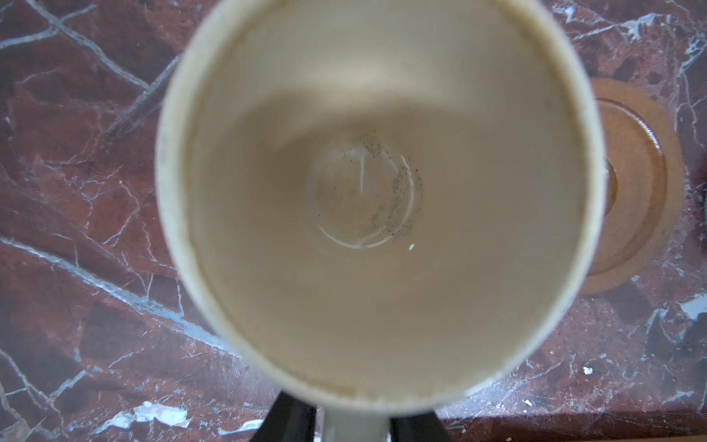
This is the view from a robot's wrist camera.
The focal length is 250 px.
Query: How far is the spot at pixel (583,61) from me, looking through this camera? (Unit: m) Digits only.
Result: 0.140
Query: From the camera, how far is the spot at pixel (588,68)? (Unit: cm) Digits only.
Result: 14.1
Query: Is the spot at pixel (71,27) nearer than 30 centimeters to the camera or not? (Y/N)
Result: Y
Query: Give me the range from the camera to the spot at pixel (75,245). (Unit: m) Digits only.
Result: 0.138
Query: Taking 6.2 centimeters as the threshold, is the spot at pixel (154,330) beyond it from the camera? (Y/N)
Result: Y
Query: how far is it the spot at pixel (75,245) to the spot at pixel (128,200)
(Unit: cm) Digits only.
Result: 3.8
